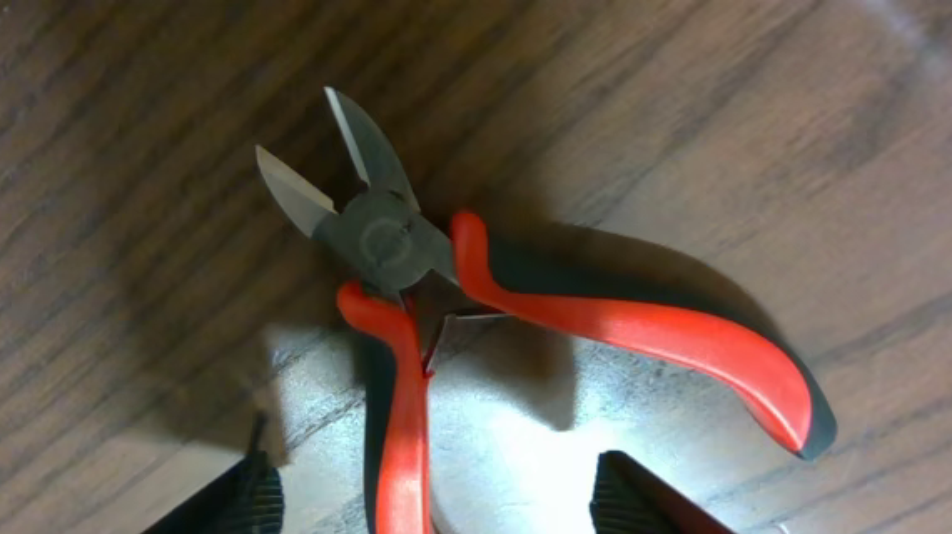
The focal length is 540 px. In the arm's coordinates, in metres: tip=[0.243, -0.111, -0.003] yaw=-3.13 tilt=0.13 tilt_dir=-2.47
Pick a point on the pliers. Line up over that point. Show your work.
Pliers: at (627, 314)
Where the gripper would land: (433, 496)
Offset right in the image ≈ 0.030 m
Offset up in the image ≈ 0.035 m
Image right, in the arm's axes = (cos(yaw), sin(yaw)) = (cos(-3.13), sin(-3.13)) = (-1.000, -0.012)
Image up, in the arm's axes = (-sin(yaw), cos(yaw)) = (0.012, -1.000)
Move = offset right × image right + offset up × image up = 0.030 × (-1.000, -0.012) + 0.035 × (0.012, -1.000) = (-0.030, -0.035) m
New position = tip + move = (0.243, -0.111) + (-0.030, -0.035) = (0.213, -0.146) m
Length of the move = √((-0.030)² + (-0.035)²) = 0.046 m
Lined up before the move (within 0.02 m)? 0.046 ≥ 0.02, so no
